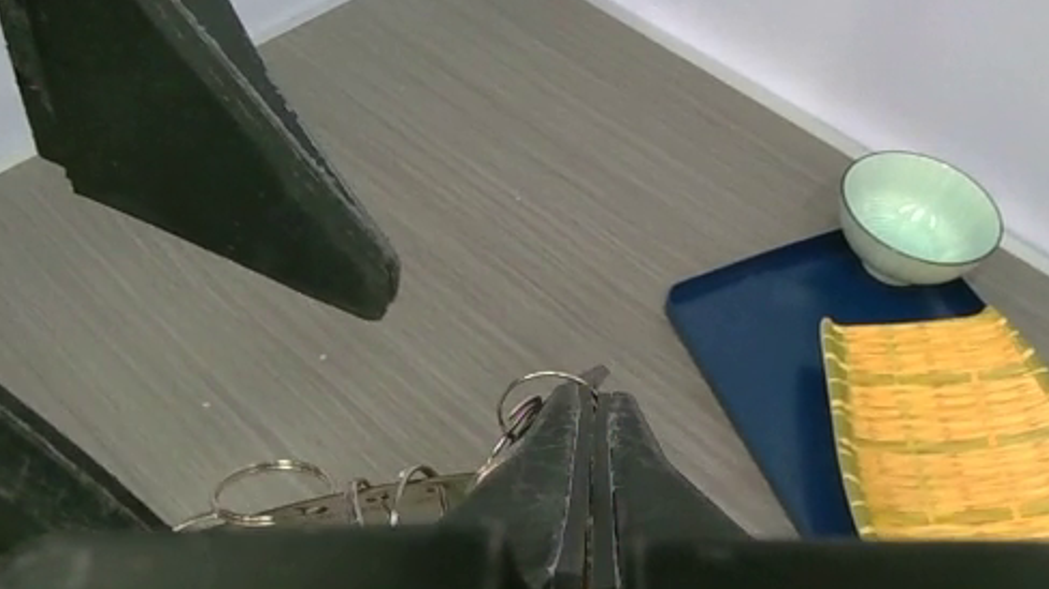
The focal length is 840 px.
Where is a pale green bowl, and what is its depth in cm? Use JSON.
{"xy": [918, 218], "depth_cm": 60.9}
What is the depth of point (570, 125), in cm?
68.2
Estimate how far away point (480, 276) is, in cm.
58.1
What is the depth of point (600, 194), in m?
0.638
